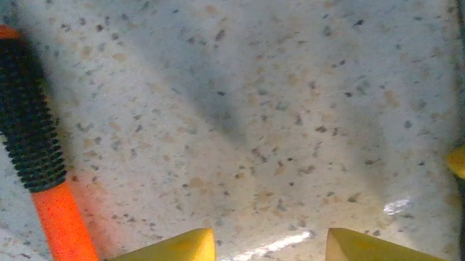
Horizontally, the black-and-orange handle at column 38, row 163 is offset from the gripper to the left.
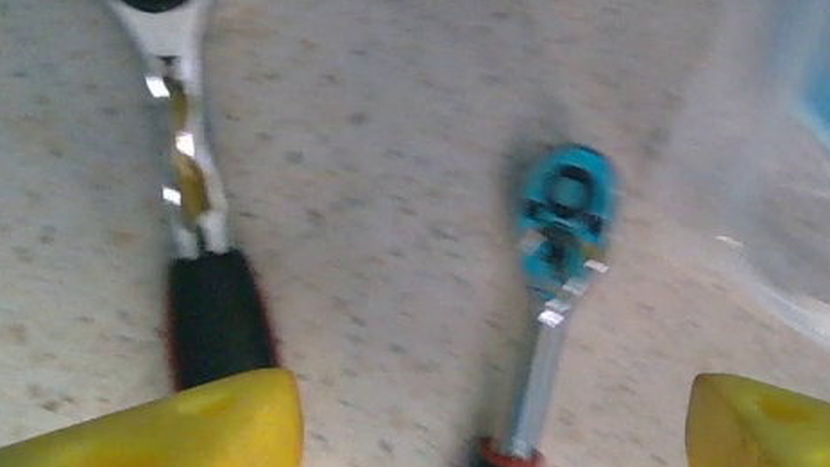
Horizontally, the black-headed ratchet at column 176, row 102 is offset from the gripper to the left.
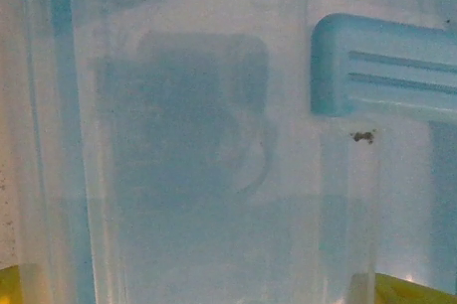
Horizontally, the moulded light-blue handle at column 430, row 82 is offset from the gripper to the right.
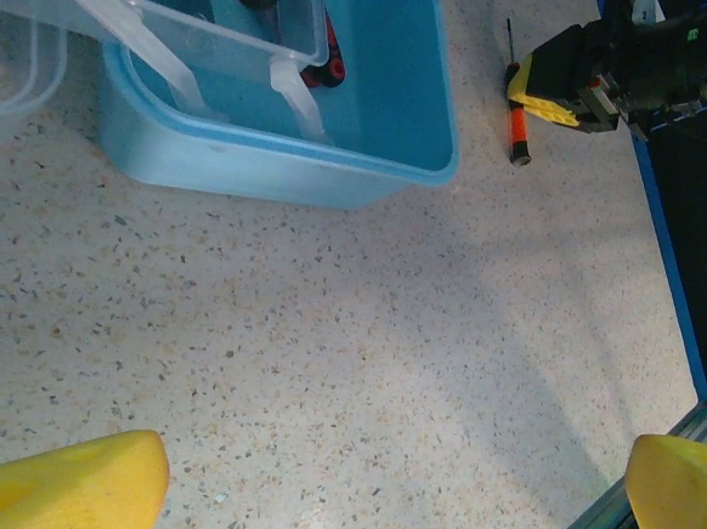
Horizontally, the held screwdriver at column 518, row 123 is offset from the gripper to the right.
